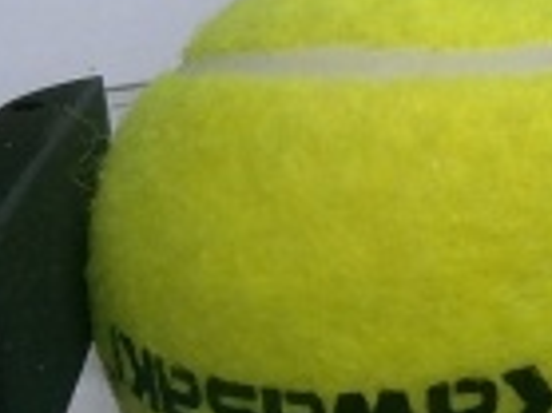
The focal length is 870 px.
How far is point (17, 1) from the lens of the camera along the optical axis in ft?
0.792

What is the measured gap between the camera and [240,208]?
0.078m

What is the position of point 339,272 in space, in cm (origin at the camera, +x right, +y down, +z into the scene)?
(0.6, 0.6, 7.3)

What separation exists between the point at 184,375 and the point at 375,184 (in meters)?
0.026

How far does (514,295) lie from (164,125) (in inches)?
1.47

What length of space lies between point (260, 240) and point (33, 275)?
0.083ft

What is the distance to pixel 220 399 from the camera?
81 millimetres

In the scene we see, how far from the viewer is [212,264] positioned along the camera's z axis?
79 mm

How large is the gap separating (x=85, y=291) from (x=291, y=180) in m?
0.035

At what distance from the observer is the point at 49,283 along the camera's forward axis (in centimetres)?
9.1

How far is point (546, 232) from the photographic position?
0.072 m

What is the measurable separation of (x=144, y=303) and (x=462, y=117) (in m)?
0.035

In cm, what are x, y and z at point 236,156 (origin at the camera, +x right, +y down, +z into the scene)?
(-0.3, -0.4, 7.9)

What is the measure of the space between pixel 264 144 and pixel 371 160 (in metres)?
0.010

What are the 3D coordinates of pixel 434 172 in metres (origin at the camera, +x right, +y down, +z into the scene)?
(0.014, -0.003, 0.072)

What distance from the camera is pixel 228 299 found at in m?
0.078

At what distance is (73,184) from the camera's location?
0.097 m

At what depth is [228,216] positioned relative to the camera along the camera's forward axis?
78 millimetres
